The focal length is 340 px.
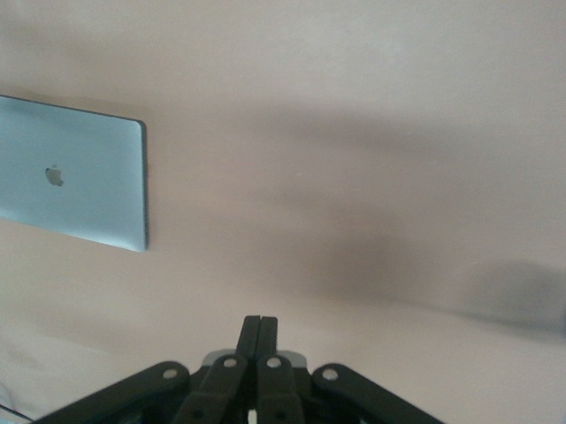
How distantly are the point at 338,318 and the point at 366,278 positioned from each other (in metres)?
0.087

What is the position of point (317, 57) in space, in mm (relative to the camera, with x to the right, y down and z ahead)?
(38, -186, 408)

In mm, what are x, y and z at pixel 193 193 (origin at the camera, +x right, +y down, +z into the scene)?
(-137, -30, 508)

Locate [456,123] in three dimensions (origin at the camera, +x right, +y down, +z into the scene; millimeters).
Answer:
(204, -108, 405)

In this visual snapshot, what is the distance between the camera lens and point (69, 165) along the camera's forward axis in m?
0.522

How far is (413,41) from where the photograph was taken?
1.255 ft

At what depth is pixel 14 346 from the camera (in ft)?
2.397

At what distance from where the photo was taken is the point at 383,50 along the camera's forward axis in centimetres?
39.1

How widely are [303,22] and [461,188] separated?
11.03 inches

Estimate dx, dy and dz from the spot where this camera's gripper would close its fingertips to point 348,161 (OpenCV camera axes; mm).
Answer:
(93, -128, 283)

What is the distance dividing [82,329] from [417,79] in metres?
0.728

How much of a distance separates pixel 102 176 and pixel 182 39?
0.783 ft

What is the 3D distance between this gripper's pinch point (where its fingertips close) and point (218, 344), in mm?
494

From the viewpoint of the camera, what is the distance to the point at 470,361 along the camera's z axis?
1.724ft

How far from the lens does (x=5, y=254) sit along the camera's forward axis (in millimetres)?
632

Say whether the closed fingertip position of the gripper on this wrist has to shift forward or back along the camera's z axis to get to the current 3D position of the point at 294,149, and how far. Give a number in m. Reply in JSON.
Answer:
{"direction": "forward", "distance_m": 0.291}

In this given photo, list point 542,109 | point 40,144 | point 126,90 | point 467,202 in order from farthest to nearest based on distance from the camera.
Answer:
point 40,144 > point 126,90 > point 467,202 > point 542,109

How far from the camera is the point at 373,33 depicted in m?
0.387

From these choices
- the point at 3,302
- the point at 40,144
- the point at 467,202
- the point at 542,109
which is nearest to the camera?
the point at 542,109

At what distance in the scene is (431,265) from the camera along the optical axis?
0.478m

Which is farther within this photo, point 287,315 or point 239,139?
point 287,315

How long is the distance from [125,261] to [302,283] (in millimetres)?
306

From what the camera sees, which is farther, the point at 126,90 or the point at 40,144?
the point at 40,144

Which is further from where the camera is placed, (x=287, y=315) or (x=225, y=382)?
(x=287, y=315)

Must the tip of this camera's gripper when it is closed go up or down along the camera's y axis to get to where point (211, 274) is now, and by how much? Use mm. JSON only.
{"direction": "down", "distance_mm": 39}

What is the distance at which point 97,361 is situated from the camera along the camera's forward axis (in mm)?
697

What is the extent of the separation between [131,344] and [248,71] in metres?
0.549
